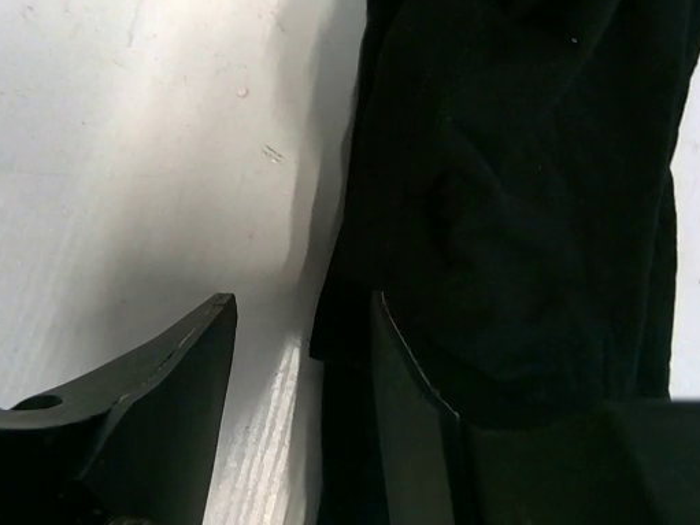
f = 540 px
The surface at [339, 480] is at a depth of 16.5cm.
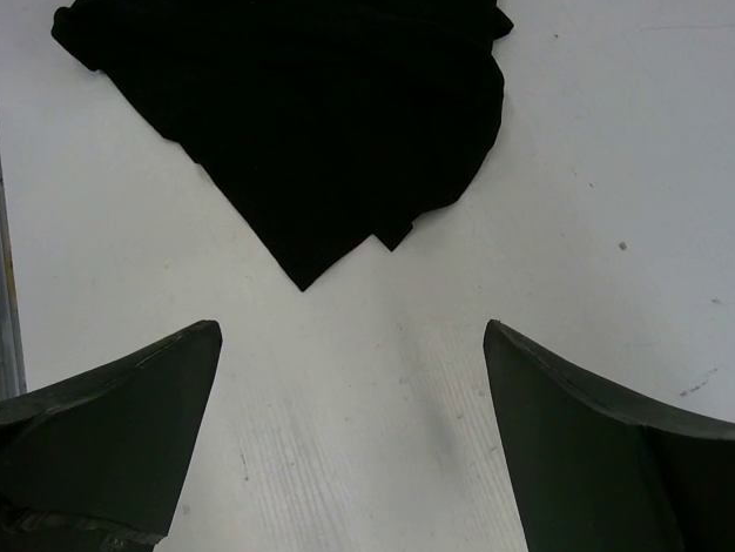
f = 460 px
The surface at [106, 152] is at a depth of 43.5cm.
